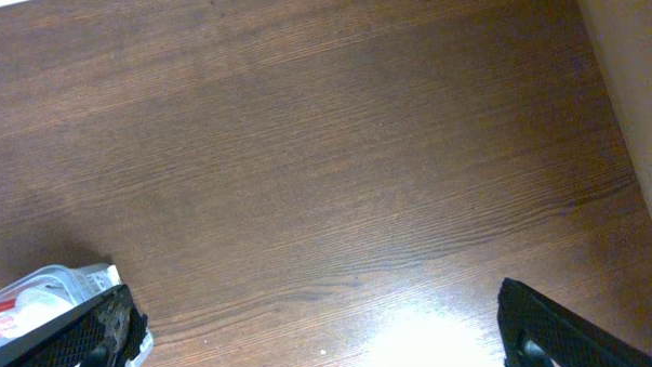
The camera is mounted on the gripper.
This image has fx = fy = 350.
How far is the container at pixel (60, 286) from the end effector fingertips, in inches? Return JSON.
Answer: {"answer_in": 11.5}
